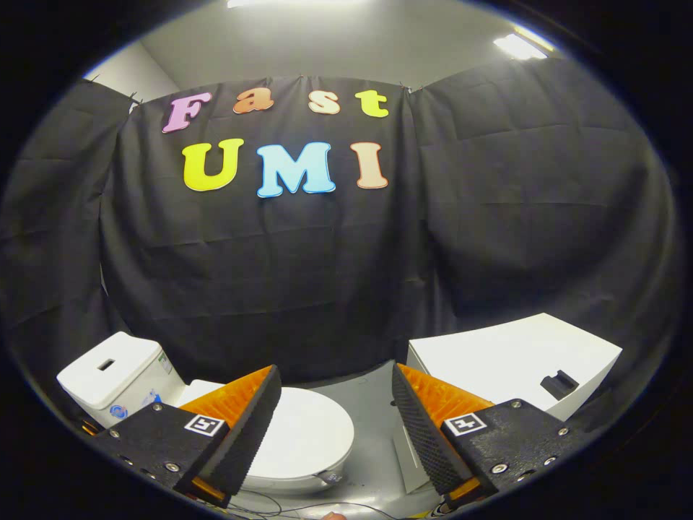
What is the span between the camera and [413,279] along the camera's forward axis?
3.942ft

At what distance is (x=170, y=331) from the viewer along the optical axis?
3.056ft

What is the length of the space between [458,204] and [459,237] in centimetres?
16.6

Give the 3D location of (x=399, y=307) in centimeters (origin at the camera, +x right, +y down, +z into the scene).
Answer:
(28.8, 29.1, 123.3)

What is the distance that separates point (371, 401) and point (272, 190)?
1.195 metres

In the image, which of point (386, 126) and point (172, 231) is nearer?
point (172, 231)

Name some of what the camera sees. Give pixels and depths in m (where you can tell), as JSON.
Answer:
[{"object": "white box-shaped cabinet", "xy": [516, 361], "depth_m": 0.348}, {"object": "white tank", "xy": [115, 375]}]

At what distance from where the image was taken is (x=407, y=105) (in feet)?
3.812

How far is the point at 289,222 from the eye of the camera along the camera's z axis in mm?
1054

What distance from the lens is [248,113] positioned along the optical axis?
1023mm

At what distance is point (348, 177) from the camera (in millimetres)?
1117

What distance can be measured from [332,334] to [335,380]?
0.976 feet

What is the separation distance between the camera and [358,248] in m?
1.134

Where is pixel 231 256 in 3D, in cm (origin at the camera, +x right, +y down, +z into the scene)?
(-52.8, -2.5, 99.8)

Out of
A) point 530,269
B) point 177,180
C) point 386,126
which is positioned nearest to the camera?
point 530,269

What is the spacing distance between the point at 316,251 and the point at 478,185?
2.608ft

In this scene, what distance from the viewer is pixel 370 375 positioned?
108.5 centimetres

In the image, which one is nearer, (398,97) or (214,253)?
(214,253)
